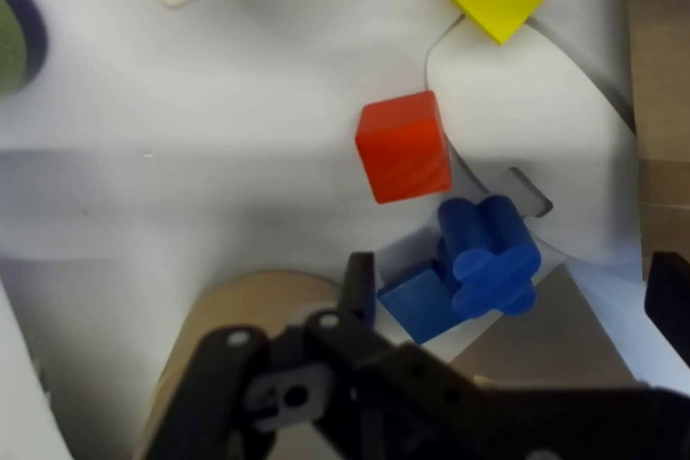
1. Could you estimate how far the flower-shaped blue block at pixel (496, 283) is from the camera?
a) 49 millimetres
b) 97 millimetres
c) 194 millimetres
c
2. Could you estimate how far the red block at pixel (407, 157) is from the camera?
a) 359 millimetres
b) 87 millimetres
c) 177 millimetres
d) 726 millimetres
c
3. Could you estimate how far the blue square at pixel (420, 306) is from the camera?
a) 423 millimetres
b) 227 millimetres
b
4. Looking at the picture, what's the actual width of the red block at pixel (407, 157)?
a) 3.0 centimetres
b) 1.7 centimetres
a
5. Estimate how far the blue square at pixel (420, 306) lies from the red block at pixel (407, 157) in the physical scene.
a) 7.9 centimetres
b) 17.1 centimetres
a
